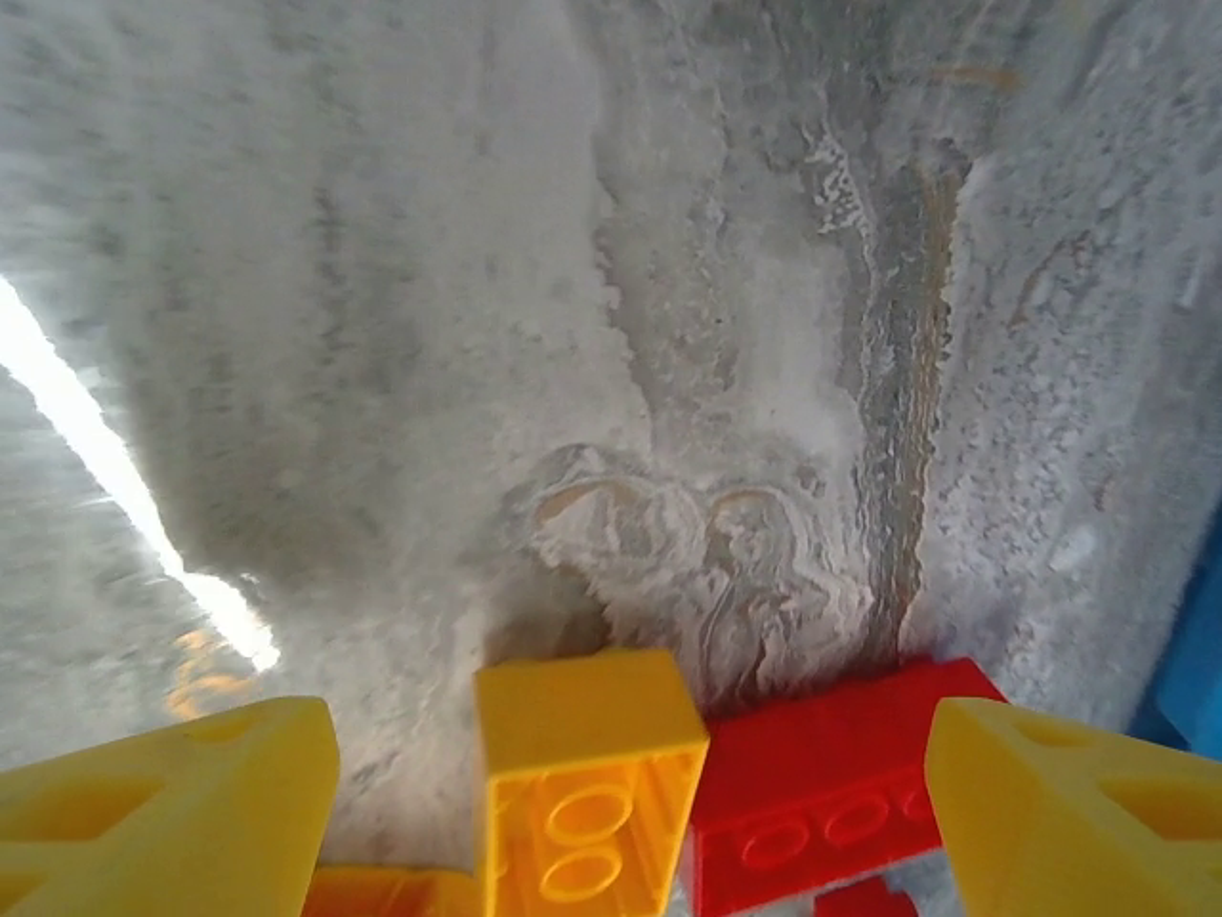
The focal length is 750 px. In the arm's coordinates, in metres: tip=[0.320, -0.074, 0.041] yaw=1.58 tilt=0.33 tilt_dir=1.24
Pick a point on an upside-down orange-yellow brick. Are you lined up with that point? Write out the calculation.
Upside-down orange-yellow brick: at (581, 784)
Spot straight below the gripper: (573, 592)
Offset right in the picture ≈ -0.005 m
Offset up in the picture ≈ -0.018 m
Picture right, in the arm's axes = (cos(yaw), sin(yaw)) = (cos(1.58), sin(1.58)) = (-0.009, 1.000)
Picture up, in the arm's axes = (-sin(yaw), cos(yaw)) = (-1.000, -0.009)
Move = offset right × picture right + offset up × picture up = -0.005 × (-0.009, 1.000) + (-0.018) × (-1.000, -0.009) = (0.018, -0.005) m
Target = tip + move = (0.320, -0.074) + (0.018, -0.005) = (0.338, -0.079) m
Length of the move = √(0.018² + (-0.005)²) = 0.019 m
Lined up (within 0.02 m)? 0.019 < 0.02, so yes
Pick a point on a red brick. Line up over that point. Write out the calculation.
Red brick: at (842, 774)
Spot straight below the gripper: (573, 592)
Offset right in the picture ≈ 0.041 m
Offset up in the picture ≈ -0.034 m
Picture right, in the arm's axes = (cos(yaw), sin(yaw)) = (cos(1.58), sin(1.58)) = (-0.009, 1.000)
Picture up, in the arm's axes = (-sin(yaw), cos(yaw)) = (-1.000, -0.009)
Move = offset right × picture right + offset up × picture up = 0.041 × (-0.009, 1.000) + (-0.034) × (-1.000, -0.009) = (0.034, 0.041) m
Target = tip + move = (0.320, -0.074) + (0.034, 0.041) = (0.354, -0.033) m
Length of the move = √(0.034² + 0.041²) = 0.053 m
Lined up already (within 0.02 m)? 0.053 ≥ 0.02, so no
